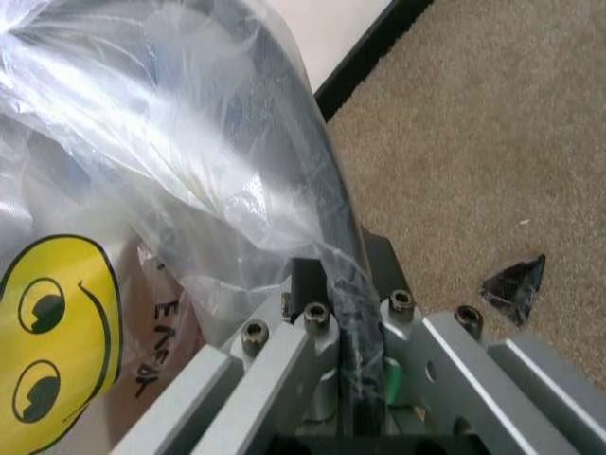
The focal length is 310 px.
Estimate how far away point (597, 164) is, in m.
0.304
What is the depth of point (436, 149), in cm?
41.1
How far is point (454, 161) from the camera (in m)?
0.392
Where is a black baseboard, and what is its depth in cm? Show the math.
Position in the image: (331, 89)
Endpoints: (358, 41), (378, 59)
Span in the image = √((378 − 358)² + (59 − 41)²) = 27 px
Real span ≈ 4.2 cm
Depth = focal length × real span ÷ span in the image = 310 × 4.2 ÷ 27 = 48.2 cm
